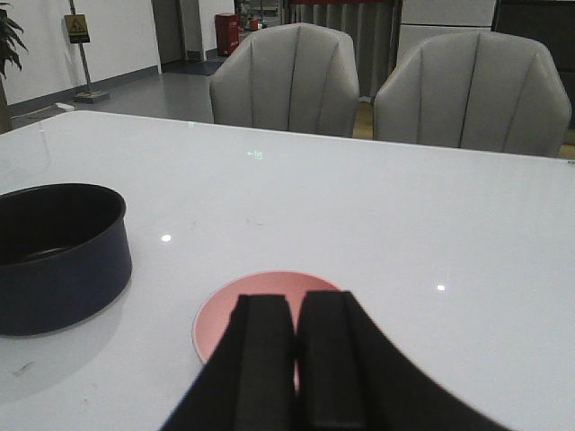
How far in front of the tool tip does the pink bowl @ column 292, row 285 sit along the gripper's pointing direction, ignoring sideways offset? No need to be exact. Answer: Counting only the direction the gripper points, the pink bowl @ column 292, row 285 is ahead of the jaw tips by 257 mm.
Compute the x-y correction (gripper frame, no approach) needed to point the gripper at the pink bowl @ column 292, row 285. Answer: The alignment correction needed for the pink bowl @ column 292, row 285 in the end effector's frame is 2 mm right and 140 mm down.
